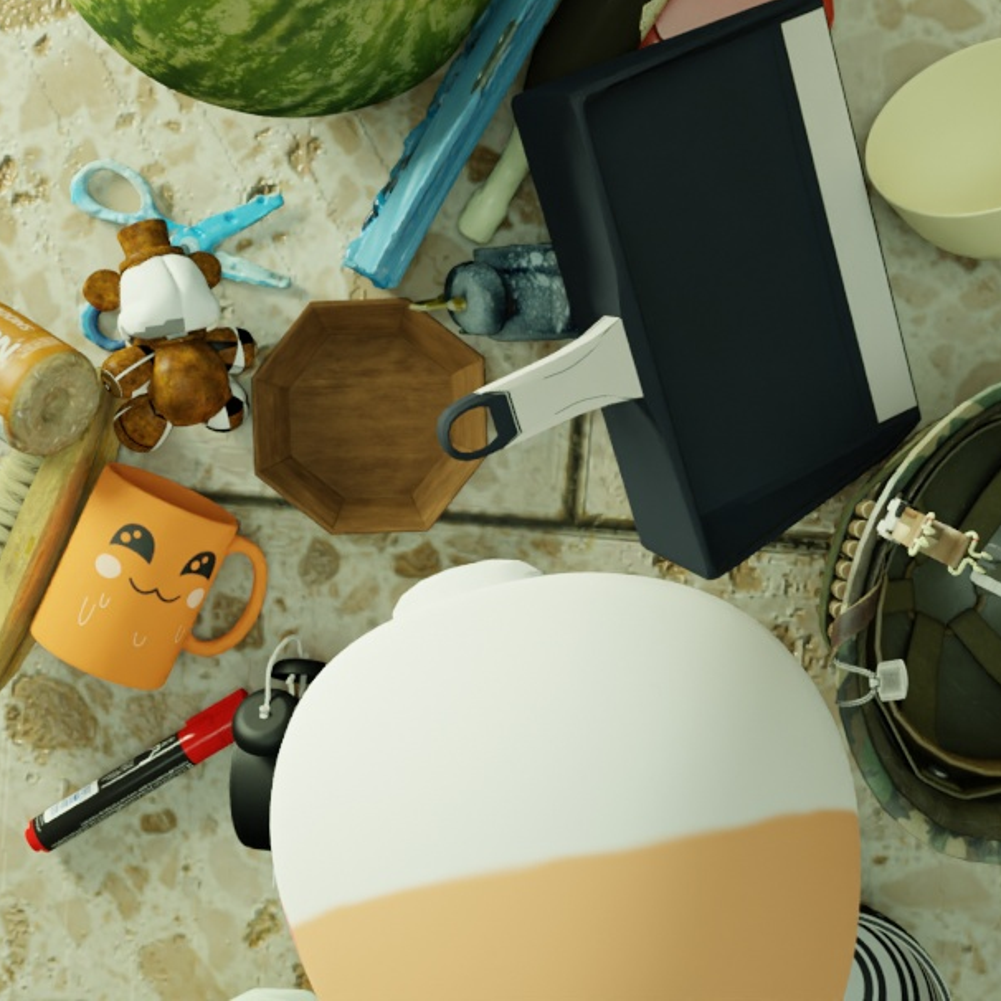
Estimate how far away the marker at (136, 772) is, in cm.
83.3
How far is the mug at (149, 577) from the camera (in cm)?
80.9
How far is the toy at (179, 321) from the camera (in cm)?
79.9
